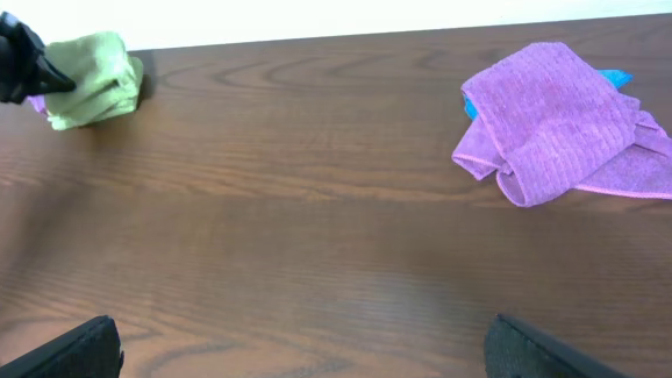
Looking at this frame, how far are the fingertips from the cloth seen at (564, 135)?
0.413 m
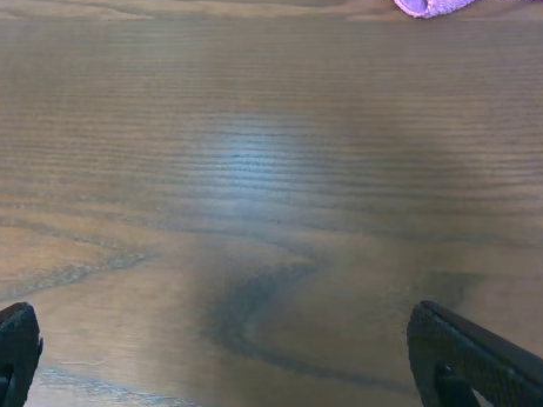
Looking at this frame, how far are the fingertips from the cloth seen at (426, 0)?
0.266 m
